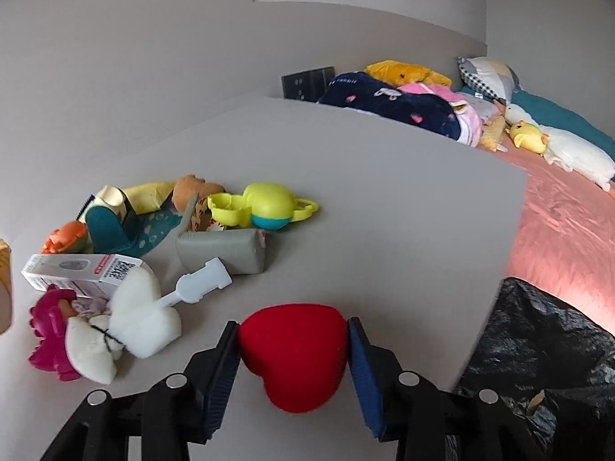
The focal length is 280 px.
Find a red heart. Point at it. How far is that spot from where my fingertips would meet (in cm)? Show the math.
Where the fingertips would meet: pixel (296, 334), depth ≈ 12.9 cm
Red heart: pixel (292, 346), depth ≈ 10.2 cm
Ahead = object depth - fingertip depth = 10.2 - 12.9 = -2.7 cm
Right of the fingertips ≈ -0.1 cm
Down from the fingertips ≈ -0.3 cm
Distance = √(ahead² + right² + down²) = √((-2.7)² + (-0.1)² + (-0.3)²) = 2.7 cm
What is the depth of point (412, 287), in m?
0.158
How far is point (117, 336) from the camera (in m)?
0.129
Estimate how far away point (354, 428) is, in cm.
10.8
